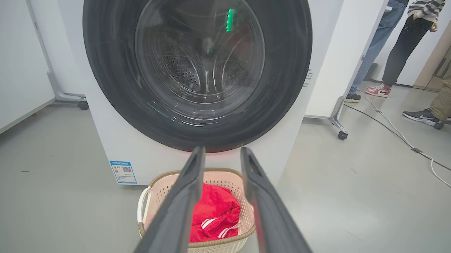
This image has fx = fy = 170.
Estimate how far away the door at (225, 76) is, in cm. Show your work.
Actual size ≈ 44.0 cm
Edge pixels: (94, 76), (305, 76)
Apparent size = 305 − 94 = 211 px
Depth = focal length × actual size ÷ apparent size = 170 × 44.0 ÷ 211 = 35.5 cm
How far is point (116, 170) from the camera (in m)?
0.531
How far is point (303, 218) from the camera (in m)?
0.483
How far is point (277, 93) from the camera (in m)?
0.399
